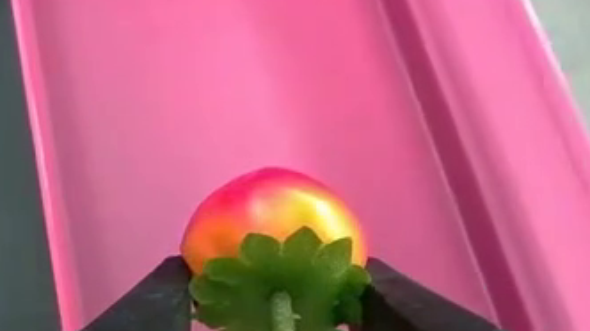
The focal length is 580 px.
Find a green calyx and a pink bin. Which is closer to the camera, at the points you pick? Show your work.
Green calyx: pixel (276, 294), depth ≈ 9.5 cm
Pink bin: pixel (272, 18), depth ≈ 26.4 cm
Compare the depths: 9.5 < 26.4
Closer to the camera: green calyx
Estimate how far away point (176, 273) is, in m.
0.10
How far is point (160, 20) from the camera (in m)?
0.25
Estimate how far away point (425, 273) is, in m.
0.24
